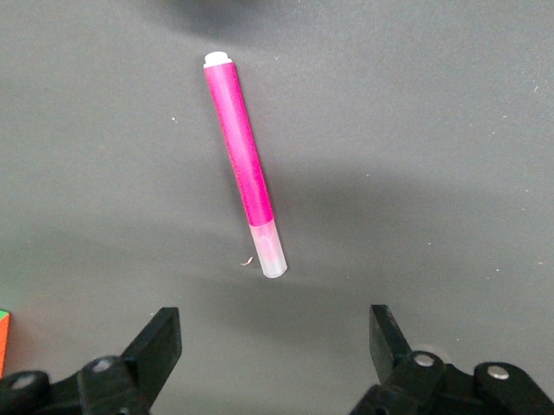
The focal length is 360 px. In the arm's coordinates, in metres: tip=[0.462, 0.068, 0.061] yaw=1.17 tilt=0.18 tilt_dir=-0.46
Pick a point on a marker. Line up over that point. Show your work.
Marker: at (242, 156)
Spot straight below the gripper: (282, 271)
Error right in the picture: about -0.020 m
Error up in the picture: about 0.073 m
Picture right, in the arm's axes = (cos(yaw), sin(yaw)) = (cos(1.17), sin(1.17)) = (0.390, 0.921)
Picture up, in the arm's axes = (-sin(yaw), cos(yaw)) = (-0.921, 0.390)
Move = error right * picture right + error up * picture up = -0.020 * (0.390, 0.921) + 0.073 * (-0.921, 0.390) = (-0.075, 0.010) m
New position = tip + move = (0.462, 0.068) + (-0.075, 0.010) = (0.387, 0.078) m
Distance to move = sqrt((-0.075)^2 + 0.010^2) = 0.076 m
Already lined up (within 0.02 m)? 0.076 >= 0.02, so no
